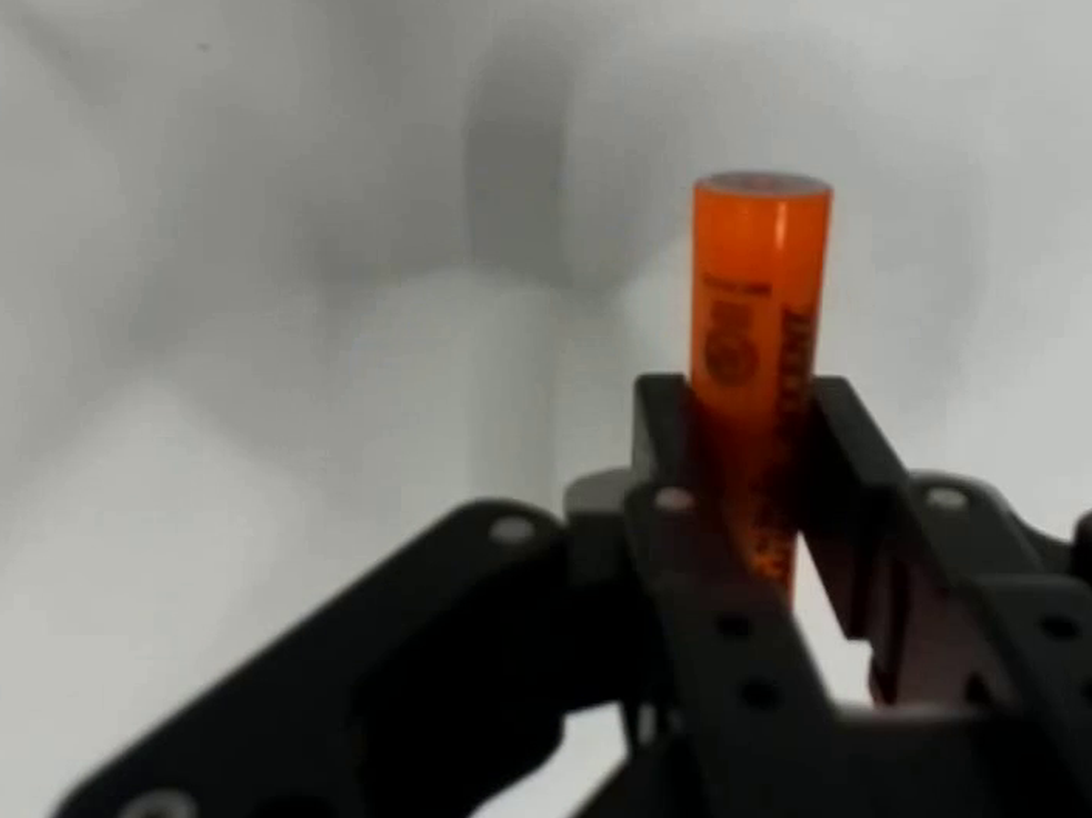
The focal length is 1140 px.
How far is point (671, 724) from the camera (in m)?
0.09
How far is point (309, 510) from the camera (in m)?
0.24
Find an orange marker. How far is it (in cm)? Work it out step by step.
Pixel: (756, 288)
Edges: (689, 379), (808, 389)
Apparent span = √((808 − 689)² + (389 − 379)²) = 119 px
Physical span ≈ 1.6 cm
Depth = focal length × physical span ÷ apparent span = 1140 × 1.6 ÷ 119 = 15.3 cm
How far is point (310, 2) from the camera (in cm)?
20.3
